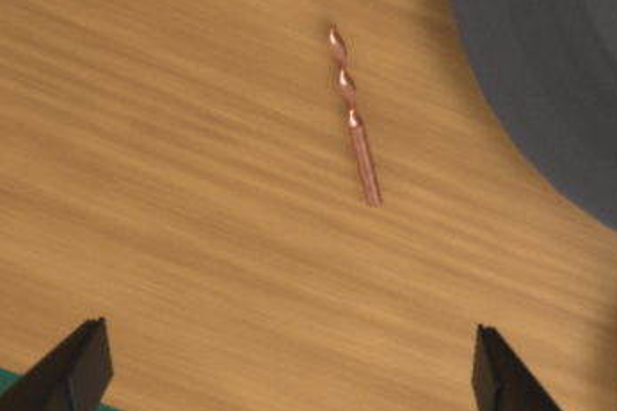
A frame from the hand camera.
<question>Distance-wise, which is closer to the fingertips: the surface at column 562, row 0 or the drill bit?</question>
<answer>the drill bit</answer>
